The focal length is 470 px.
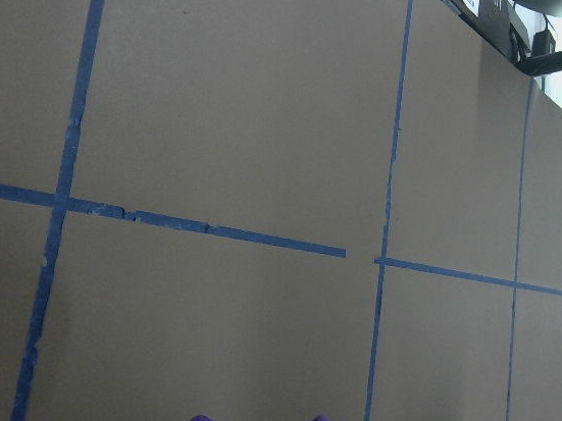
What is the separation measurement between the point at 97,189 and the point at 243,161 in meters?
0.144

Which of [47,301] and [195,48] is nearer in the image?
[47,301]

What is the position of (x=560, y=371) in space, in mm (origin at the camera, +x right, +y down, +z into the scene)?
(596, 344, 1013)

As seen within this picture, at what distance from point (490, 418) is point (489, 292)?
0.695 ft

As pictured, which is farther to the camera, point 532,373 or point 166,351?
point 532,373

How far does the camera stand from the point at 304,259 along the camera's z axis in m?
0.514

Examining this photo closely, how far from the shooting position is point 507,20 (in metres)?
0.965

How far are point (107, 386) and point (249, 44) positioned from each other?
13.11 inches

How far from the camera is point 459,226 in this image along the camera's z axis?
736 mm

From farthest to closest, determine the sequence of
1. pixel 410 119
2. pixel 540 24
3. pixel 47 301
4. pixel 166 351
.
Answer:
pixel 540 24 → pixel 410 119 → pixel 166 351 → pixel 47 301

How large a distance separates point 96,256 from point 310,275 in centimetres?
23.6

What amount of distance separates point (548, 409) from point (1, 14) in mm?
1116

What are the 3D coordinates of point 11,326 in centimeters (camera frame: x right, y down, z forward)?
(-18.5, 8.0, 32.7)

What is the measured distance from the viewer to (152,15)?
1.309 ft

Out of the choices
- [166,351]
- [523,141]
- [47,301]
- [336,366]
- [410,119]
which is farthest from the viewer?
[523,141]

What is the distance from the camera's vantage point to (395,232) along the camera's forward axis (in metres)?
0.624

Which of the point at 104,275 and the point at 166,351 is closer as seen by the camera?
the point at 104,275

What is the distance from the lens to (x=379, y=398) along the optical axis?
1.961 ft

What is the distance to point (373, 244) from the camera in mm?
594

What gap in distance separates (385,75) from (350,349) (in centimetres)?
34.6

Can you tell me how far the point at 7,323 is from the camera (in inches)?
12.80

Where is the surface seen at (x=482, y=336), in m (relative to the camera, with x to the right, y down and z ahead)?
(0.332, 0.208, 0.782)

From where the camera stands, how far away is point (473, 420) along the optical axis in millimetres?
760
